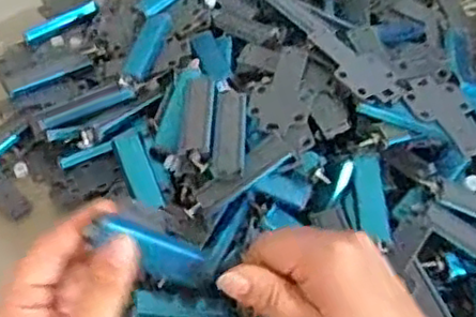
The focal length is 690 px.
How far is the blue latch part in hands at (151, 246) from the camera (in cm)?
36.4
